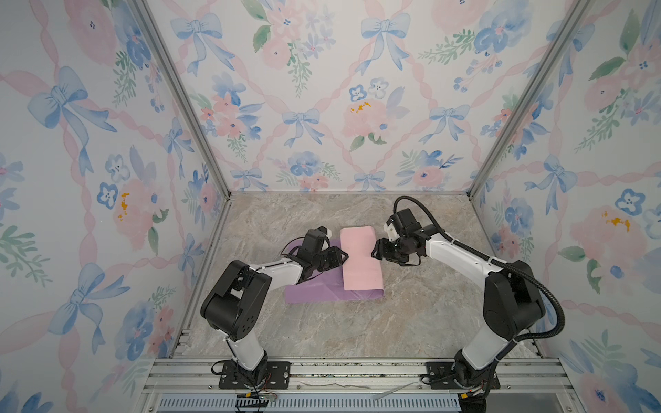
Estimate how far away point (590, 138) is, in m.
0.70
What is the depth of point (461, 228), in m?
1.12
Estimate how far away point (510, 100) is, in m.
0.94
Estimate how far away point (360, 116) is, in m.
0.99
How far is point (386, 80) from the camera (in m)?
0.90
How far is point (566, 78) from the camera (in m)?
0.78
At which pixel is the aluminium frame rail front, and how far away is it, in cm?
(311, 376), 77.0 cm
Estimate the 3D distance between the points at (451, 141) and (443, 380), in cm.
87.4
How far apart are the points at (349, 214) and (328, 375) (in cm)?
64.1
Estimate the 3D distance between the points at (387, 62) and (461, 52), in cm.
23.6
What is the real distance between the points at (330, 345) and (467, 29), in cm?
106.1
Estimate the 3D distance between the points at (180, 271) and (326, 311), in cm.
53.7
